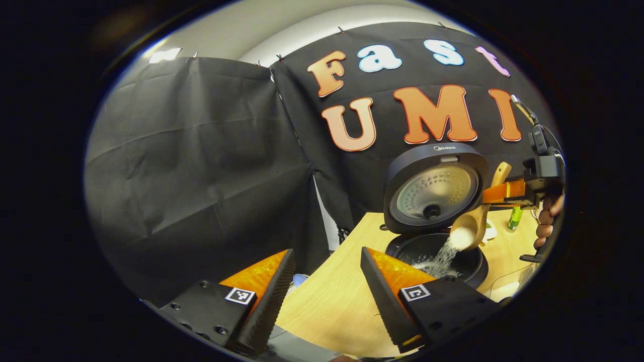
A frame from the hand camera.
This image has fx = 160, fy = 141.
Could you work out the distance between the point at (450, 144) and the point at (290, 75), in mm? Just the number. 1254
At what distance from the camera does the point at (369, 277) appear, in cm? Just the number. 10.4
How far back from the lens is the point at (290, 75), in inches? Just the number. 38.1
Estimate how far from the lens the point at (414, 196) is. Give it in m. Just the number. 0.282
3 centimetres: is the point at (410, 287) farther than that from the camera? yes
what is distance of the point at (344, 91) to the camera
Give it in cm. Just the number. 78.1
